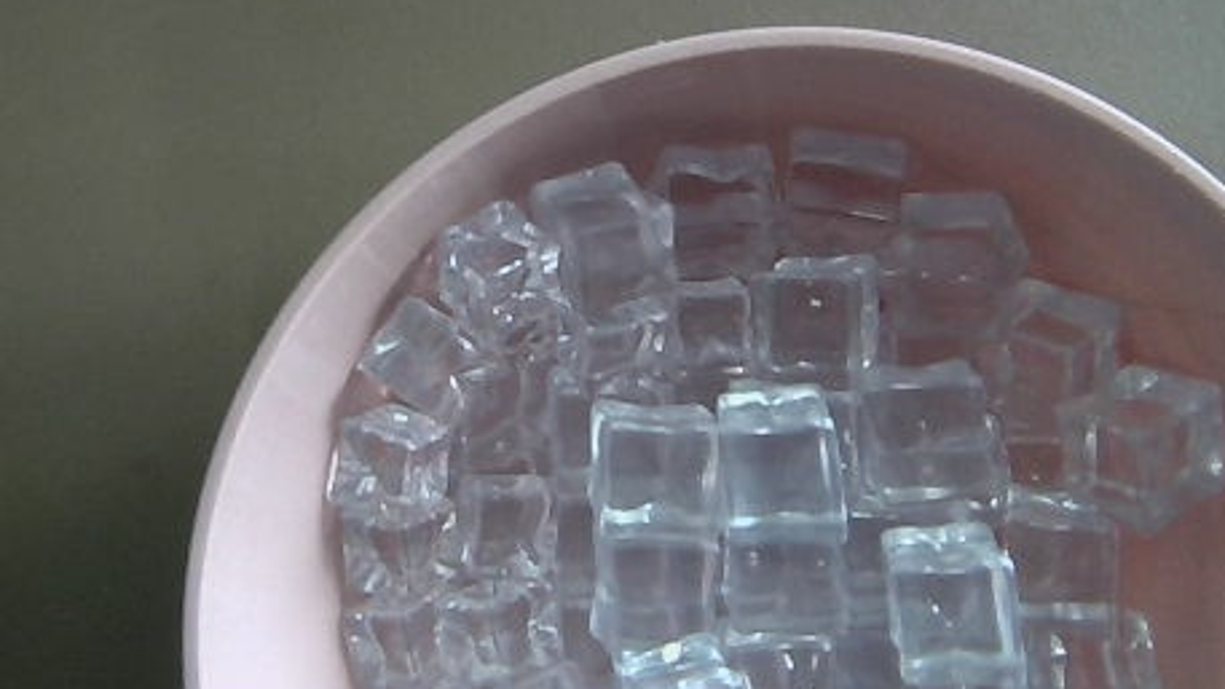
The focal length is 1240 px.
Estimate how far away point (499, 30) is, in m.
0.302
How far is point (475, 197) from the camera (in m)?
0.238
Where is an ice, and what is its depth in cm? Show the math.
Position in the image: (1143, 449)
Edge pixels: (1138, 367), (1152, 533)
Apparent size = √((1152 - 1138)² + (533 - 367)²) = 167 px
Actual size ≈ 3.2 cm
Distance from the camera = focal length · actual size / apparent size = 1240 · 3.2 / 167 = 23.8 cm
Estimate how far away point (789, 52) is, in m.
0.206
